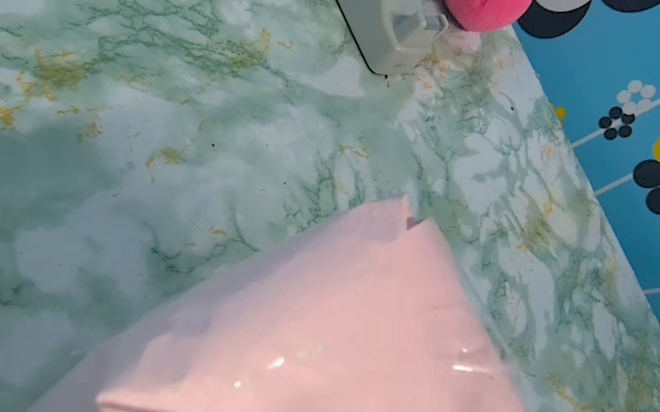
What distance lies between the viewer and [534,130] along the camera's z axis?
1.823 ft

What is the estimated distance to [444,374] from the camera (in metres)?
0.113

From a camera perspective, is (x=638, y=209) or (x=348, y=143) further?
(x=638, y=209)

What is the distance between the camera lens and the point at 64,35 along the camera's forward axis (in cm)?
23.4

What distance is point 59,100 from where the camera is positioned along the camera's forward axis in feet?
0.720

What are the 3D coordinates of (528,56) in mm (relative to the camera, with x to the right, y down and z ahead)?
(212, -153, 668)

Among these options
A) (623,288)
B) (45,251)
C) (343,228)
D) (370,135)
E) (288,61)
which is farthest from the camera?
(623,288)

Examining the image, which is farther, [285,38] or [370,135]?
[370,135]

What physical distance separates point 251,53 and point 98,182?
0.133 meters

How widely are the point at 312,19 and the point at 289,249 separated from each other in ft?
0.972

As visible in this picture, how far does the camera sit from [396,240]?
11.7cm

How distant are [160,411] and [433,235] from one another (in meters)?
0.073

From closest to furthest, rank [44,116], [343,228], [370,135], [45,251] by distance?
[343,228], [45,251], [44,116], [370,135]

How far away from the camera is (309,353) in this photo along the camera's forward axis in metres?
0.093

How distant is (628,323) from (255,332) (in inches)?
20.90

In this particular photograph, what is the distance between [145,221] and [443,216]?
22.8cm

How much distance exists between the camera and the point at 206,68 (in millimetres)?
289

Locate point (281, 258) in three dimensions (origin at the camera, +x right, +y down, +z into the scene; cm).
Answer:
(-1.0, 0.9, 10.1)

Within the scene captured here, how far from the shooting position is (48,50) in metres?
0.225

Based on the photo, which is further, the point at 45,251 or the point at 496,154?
the point at 496,154

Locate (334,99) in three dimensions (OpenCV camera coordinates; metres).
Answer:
(-0.001, -0.063, 0.358)

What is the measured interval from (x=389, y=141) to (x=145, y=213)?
0.199m

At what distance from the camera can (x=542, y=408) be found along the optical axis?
387mm
